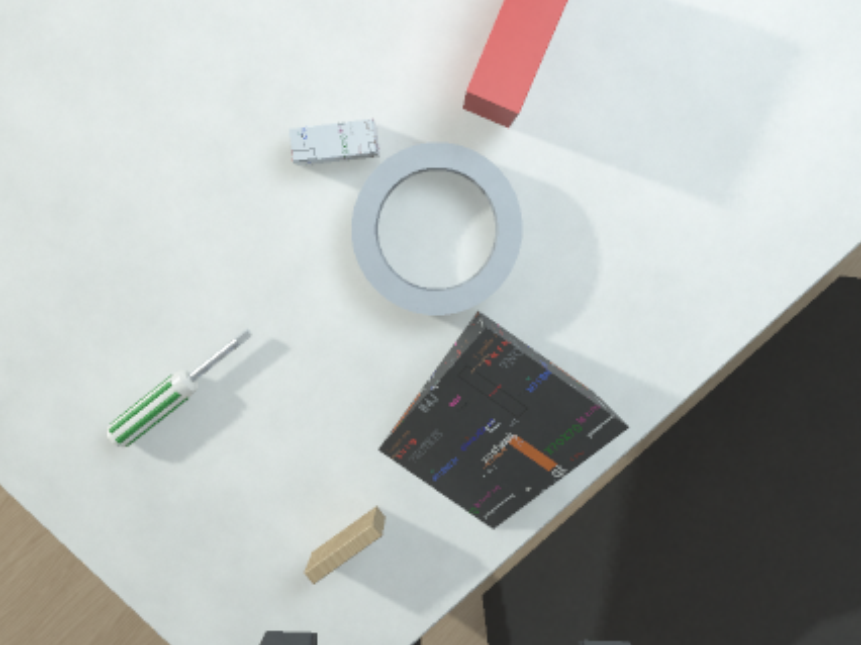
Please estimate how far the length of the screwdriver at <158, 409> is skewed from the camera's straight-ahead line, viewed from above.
approximately 48°
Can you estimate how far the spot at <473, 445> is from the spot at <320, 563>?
approximately 5.0 inches
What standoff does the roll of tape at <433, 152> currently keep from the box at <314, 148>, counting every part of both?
approximately 0.3 inches
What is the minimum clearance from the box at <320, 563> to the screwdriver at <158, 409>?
approximately 5.3 inches
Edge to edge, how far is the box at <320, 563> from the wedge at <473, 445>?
approximately 1.3 inches
